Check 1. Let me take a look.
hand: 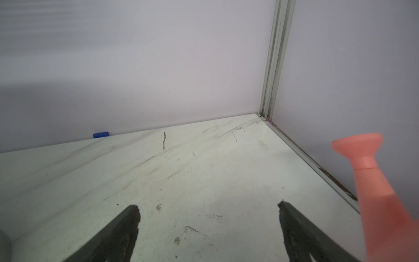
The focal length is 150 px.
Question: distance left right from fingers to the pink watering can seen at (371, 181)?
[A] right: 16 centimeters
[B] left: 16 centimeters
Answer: [A] right: 16 centimeters

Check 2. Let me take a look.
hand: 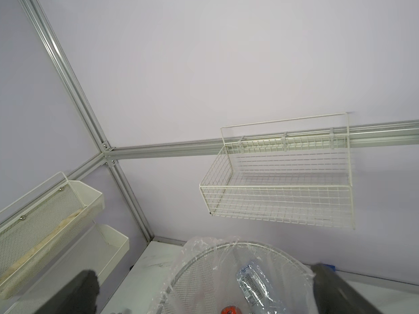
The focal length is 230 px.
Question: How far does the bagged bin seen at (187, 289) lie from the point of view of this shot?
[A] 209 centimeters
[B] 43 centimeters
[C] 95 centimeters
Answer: [B] 43 centimeters

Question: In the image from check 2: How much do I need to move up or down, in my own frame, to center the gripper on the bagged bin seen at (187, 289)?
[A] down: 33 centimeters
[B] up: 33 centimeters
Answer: [A] down: 33 centimeters

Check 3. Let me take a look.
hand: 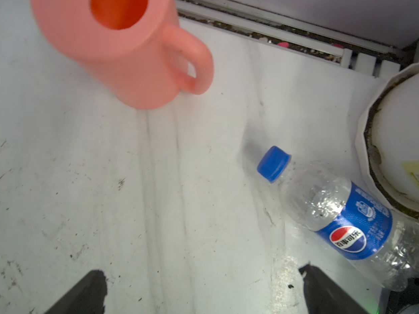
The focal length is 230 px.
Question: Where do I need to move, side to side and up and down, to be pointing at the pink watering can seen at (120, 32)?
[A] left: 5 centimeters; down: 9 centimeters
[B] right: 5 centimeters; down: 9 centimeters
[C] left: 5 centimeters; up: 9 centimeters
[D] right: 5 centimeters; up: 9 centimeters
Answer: [C] left: 5 centimeters; up: 9 centimeters

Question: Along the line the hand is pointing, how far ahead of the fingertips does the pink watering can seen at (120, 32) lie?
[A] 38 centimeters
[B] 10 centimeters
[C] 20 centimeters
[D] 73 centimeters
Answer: [B] 10 centimeters

